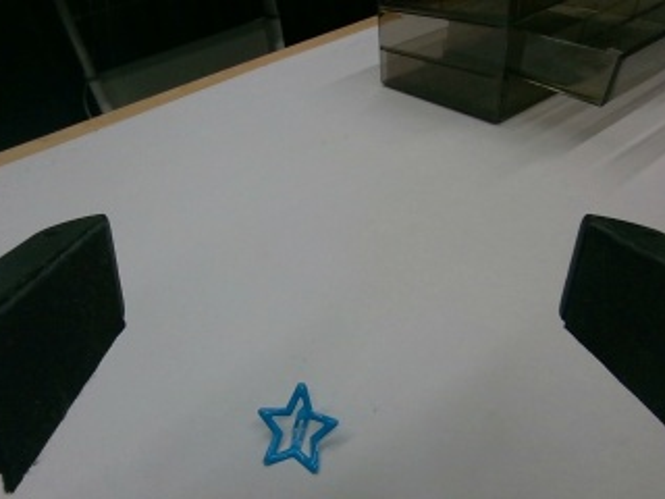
Where in the image can you see a star clip?
(294, 427)
depth of pixel (595, 406)
Tell me briefly.
I'd estimate 173mm.
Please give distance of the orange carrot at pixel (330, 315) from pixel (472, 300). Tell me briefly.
I can't find the orange carrot in this picture.
For this image, determine the depth of pixel (210, 231). Tell me briefly.
Pixel (210, 231) sits about 291mm away.
